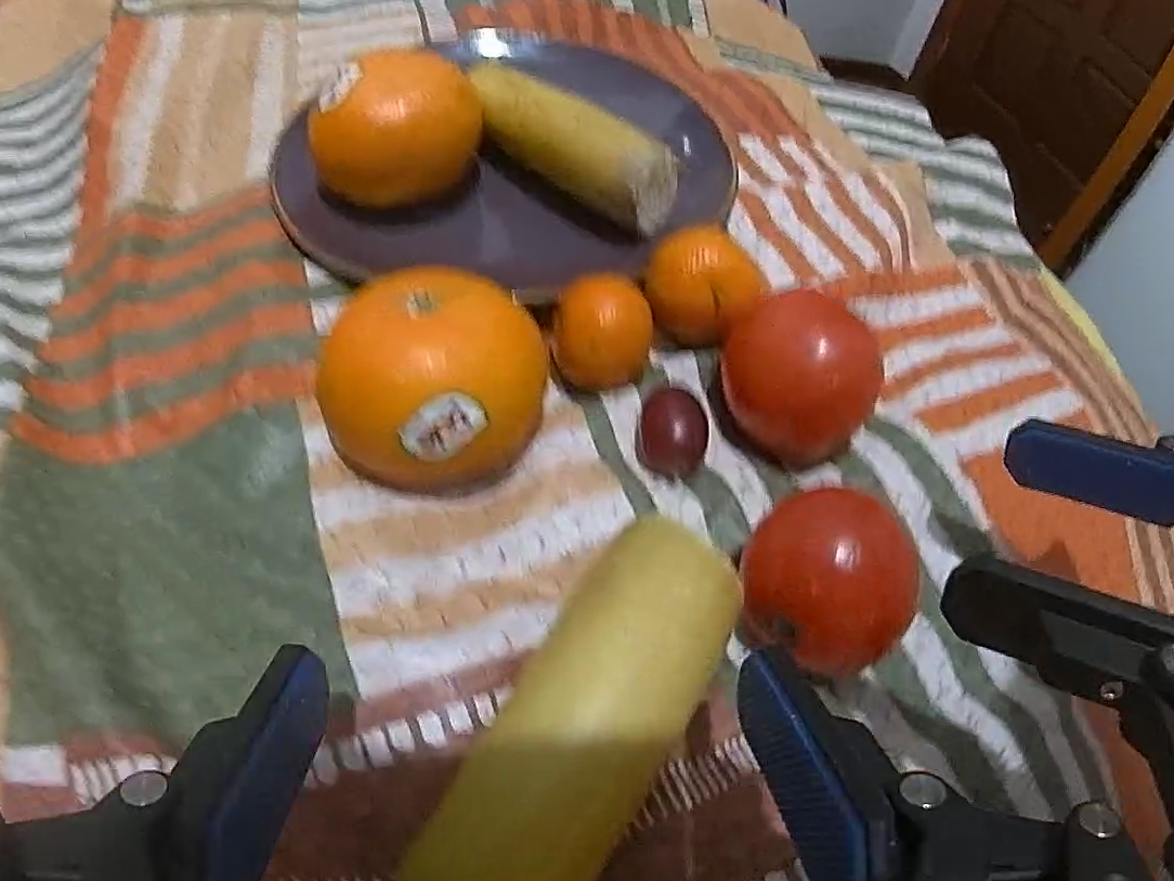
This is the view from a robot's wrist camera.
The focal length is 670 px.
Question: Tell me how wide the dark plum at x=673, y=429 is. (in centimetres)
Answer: 2.1 centimetres.

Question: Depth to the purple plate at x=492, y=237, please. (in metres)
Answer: 0.240 metres.

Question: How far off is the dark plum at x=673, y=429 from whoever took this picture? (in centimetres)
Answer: 18.1 centimetres.

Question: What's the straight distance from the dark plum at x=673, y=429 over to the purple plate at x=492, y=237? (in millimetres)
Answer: 112 millimetres.

